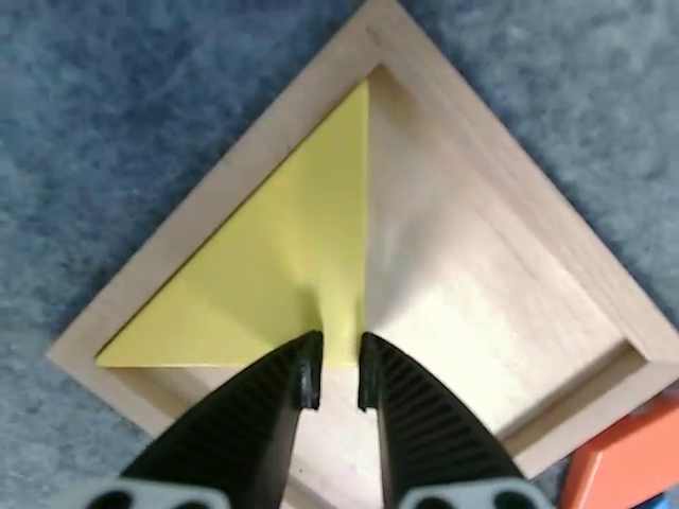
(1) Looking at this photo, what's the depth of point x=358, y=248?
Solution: 0.10 m.
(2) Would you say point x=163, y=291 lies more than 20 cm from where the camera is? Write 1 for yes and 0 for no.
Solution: 0
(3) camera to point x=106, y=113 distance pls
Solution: 0.10 m.
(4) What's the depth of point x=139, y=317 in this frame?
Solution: 0.11 m.
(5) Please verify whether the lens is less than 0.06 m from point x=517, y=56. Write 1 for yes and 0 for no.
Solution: 0
